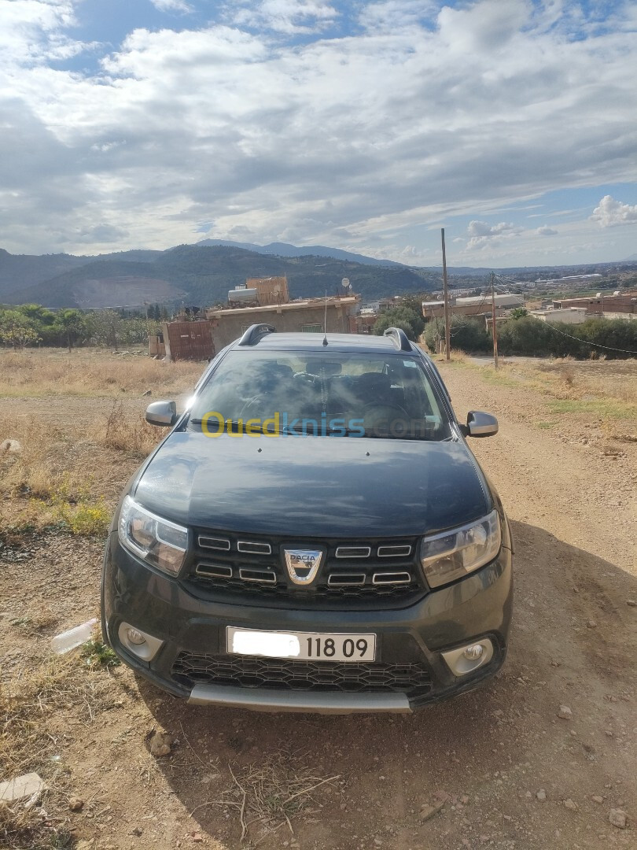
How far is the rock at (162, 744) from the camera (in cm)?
226.4
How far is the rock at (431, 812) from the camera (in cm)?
200.0
